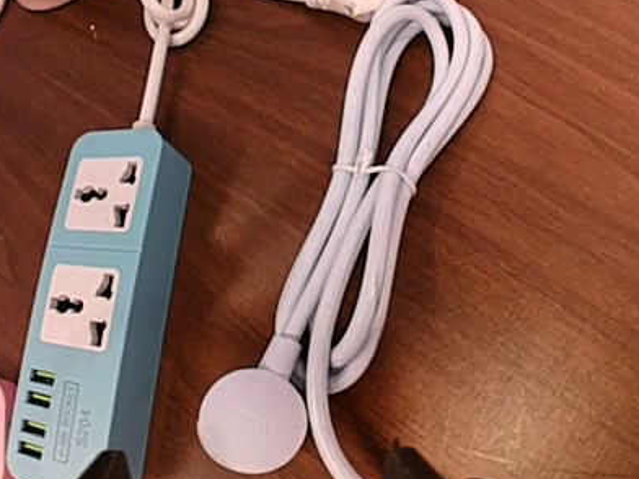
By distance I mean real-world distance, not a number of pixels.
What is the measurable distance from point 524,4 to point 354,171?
0.131m

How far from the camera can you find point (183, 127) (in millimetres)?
260

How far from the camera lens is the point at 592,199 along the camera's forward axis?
8.27 inches

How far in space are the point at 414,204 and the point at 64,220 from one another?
149mm

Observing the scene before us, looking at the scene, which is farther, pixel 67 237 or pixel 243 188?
pixel 243 188

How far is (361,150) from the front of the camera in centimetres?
21.3

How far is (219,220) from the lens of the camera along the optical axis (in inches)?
9.49

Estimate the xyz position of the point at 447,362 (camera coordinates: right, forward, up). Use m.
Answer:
(0.049, 0.203, -0.047)

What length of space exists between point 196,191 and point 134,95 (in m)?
0.074

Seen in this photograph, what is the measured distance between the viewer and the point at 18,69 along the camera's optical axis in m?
0.304

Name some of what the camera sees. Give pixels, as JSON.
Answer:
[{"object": "light-blue cable", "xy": [387, 171]}]

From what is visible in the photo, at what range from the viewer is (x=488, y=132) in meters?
0.228

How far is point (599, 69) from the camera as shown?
226mm

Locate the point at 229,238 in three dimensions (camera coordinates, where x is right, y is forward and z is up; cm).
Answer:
(-3.9, 23.7, 0.0)

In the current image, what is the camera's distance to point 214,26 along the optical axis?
27.8 cm

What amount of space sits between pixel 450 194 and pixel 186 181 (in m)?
0.116

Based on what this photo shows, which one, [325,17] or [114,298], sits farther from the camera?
[325,17]

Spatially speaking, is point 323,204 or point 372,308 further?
point 323,204
